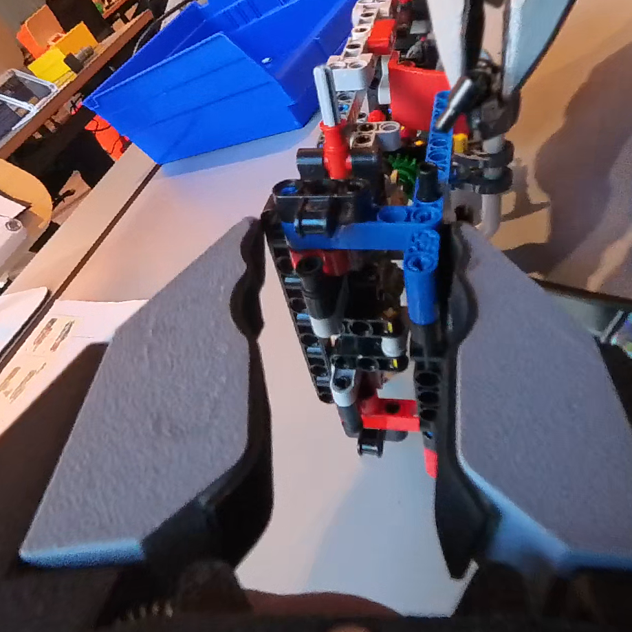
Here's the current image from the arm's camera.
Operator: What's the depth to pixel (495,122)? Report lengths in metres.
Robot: Approximately 0.163 m.
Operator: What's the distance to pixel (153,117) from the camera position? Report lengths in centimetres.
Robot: Around 57.8 cm.
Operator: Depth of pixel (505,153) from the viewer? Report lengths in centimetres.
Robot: It's about 18.2 cm away.
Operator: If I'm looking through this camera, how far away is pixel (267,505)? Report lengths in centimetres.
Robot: 8.2 cm, roughly.
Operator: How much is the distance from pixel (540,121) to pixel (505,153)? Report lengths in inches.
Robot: Approximately 5.1 in.
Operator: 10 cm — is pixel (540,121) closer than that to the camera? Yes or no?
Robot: No
